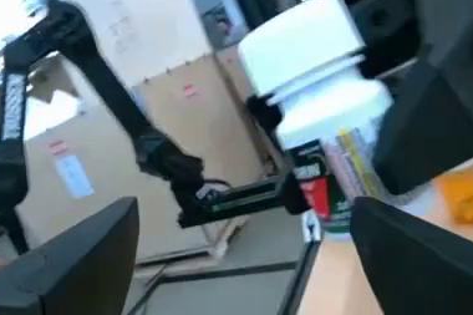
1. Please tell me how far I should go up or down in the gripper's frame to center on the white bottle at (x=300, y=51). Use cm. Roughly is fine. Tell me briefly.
It's 4 cm up.
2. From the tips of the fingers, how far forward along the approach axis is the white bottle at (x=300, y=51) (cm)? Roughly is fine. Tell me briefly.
About 2 cm, forward only.
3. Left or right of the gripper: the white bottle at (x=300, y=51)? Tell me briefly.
Right, that's it.
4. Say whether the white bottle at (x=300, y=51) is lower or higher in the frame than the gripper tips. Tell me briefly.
The white bottle at (x=300, y=51) is higher in the frame.
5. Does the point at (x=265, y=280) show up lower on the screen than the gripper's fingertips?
Yes.
